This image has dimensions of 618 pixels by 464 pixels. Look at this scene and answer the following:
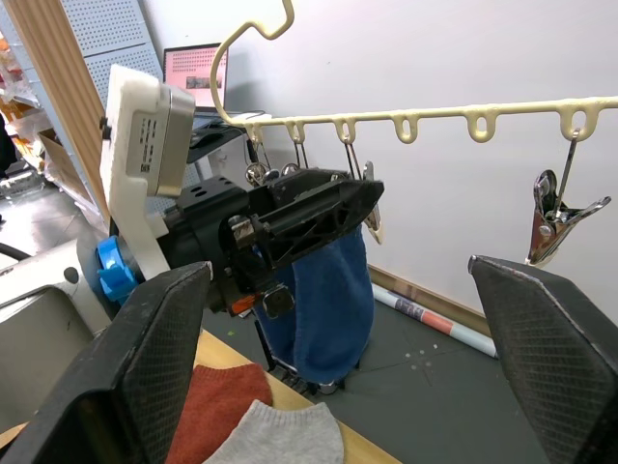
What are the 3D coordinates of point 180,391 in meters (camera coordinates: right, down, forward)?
(-0.027, 0.034, 0.080)

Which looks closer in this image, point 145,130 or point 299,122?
point 145,130

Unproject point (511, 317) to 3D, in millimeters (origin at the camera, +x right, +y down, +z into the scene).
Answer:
(47, 20, 87)

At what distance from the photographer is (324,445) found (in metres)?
0.311

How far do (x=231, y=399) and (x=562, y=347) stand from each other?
0.340 meters

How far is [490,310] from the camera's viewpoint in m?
0.097

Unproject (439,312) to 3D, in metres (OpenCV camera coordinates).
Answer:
(0.420, 0.268, 1.205)

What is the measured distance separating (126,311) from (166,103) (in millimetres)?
95

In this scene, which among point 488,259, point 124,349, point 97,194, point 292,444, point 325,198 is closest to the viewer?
point 124,349

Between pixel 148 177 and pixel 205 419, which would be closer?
pixel 148 177

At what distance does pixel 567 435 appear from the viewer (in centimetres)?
6.7

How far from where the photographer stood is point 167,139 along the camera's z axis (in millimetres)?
147

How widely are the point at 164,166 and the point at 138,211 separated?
2.0 cm

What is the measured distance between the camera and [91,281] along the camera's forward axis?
15.3 centimetres

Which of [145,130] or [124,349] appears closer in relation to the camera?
[124,349]

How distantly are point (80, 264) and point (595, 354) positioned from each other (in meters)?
0.167

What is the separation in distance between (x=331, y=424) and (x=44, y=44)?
0.458 meters

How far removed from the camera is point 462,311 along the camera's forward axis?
1146 millimetres

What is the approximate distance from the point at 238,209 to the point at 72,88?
345 mm

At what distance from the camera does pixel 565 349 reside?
0.222 ft

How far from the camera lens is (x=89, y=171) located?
17.41 inches

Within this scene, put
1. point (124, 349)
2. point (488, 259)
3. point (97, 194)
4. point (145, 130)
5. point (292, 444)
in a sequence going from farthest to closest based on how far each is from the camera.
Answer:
point (97, 194), point (292, 444), point (145, 130), point (488, 259), point (124, 349)

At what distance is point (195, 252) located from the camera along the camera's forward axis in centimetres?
17.1
